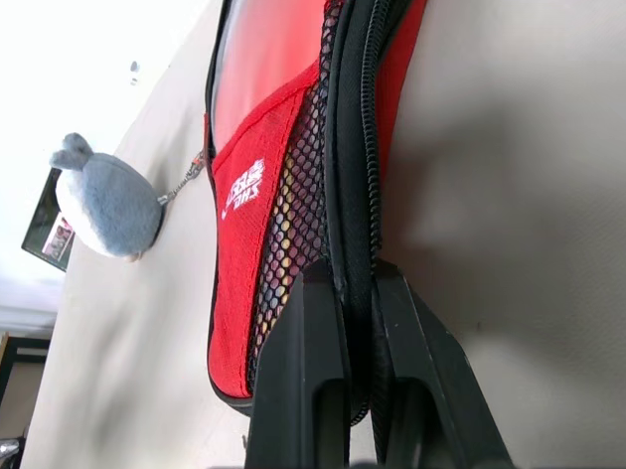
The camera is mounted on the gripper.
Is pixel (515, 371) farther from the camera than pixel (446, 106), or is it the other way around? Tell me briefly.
Pixel (446, 106) is farther.
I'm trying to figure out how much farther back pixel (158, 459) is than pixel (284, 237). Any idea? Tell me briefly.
It's 13.3 centimetres farther away.
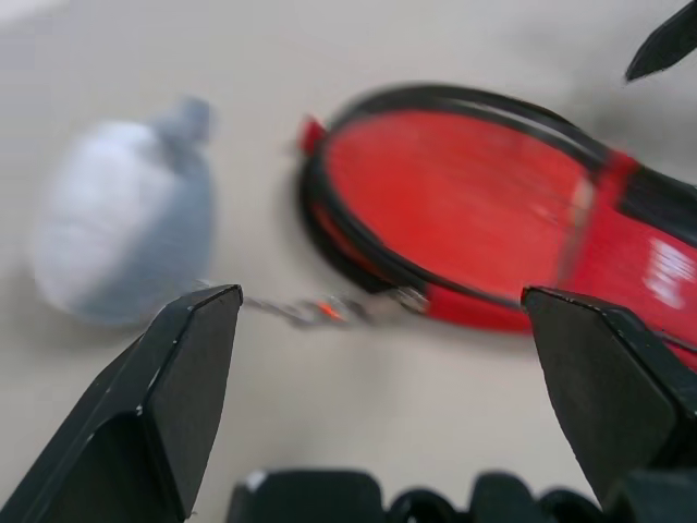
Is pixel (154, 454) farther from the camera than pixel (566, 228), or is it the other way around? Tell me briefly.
Pixel (566, 228) is farther.
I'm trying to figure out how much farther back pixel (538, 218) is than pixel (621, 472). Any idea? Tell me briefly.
It's 16.6 centimetres farther away.
